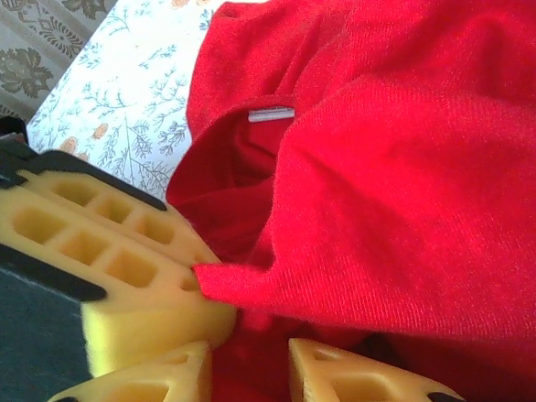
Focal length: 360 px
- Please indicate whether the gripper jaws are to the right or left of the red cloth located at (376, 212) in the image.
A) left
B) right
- A) left
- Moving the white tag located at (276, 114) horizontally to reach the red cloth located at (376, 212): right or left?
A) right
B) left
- A) right
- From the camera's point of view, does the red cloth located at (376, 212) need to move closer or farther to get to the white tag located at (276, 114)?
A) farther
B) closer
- A) farther
